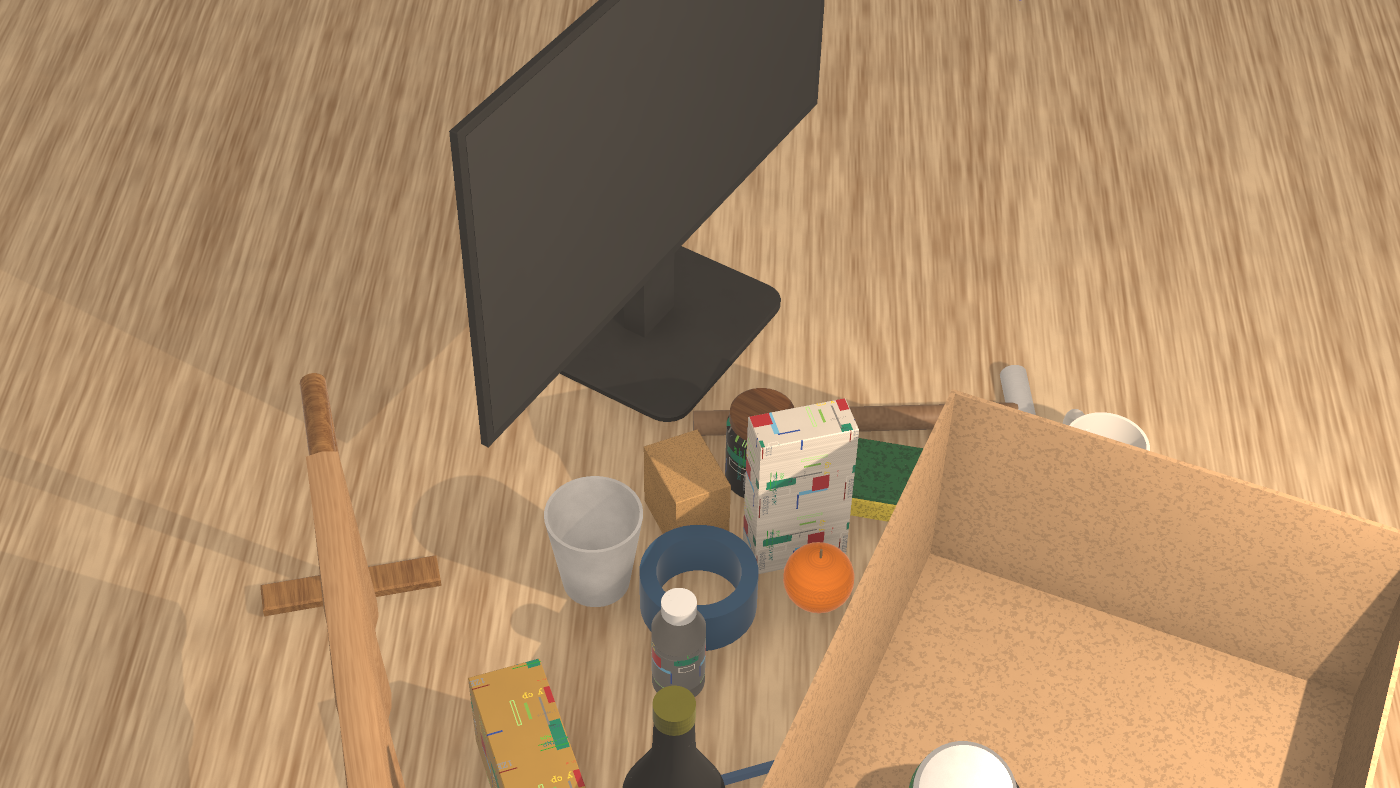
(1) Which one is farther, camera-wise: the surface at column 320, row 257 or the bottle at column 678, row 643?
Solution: surface at column 320, row 257
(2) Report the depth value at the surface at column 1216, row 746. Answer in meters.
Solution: 1.70
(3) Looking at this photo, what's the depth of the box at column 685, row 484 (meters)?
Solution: 1.79
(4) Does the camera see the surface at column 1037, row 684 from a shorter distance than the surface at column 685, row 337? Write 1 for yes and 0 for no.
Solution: 1
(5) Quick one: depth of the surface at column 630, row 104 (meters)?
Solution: 1.76
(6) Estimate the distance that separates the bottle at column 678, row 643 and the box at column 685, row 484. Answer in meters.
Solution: 0.18
